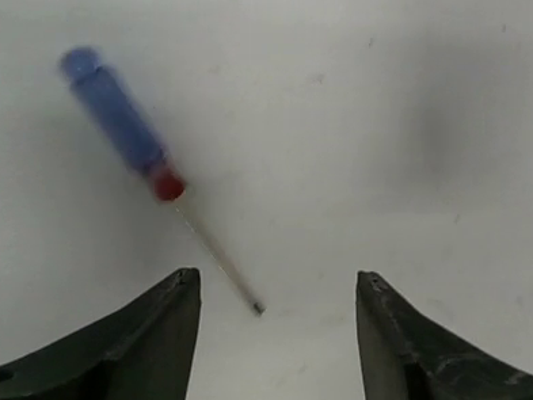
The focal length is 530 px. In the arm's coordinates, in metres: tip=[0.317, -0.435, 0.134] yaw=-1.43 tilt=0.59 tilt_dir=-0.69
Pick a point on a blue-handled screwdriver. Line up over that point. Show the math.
Blue-handled screwdriver: pixel (95, 87)
Spot straight below the gripper: (173, 149)
Gap right in the picture ≈ -0.029 m
Gap up in the picture ≈ 0.032 m
Picture right, in the arm's axes = (cos(yaw), sin(yaw)) = (cos(-1.43), sin(-1.43)) = (0.140, -0.990)
Picture up, in the arm's axes = (-sin(yaw), cos(yaw)) = (0.990, 0.140)
Move = gap right × picture right + gap up × picture up = -0.029 × (0.140, -0.990) + 0.032 × (0.990, 0.140) = (0.028, 0.033) m
Target = tip + move = (0.317, -0.435) + (0.028, 0.033) = (0.345, -0.402) m
Distance to move = √(0.028² + 0.033²) = 0.043 m
Lined up before the move (within 0.02 m)? 0.043 ≥ 0.02, so no
